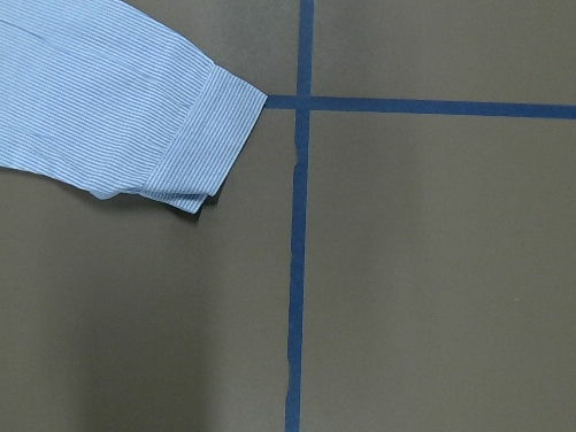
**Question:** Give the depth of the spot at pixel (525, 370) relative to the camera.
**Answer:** Roughly 369 millimetres from the viewpoint.

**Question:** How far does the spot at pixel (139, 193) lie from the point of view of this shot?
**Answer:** The depth is 371 millimetres.

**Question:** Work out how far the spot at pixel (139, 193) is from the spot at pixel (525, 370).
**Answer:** It comes to 295 millimetres.

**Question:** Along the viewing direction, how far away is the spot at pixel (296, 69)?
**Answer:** It's about 387 millimetres away.

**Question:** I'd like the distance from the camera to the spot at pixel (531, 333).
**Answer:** The depth is 372 millimetres.

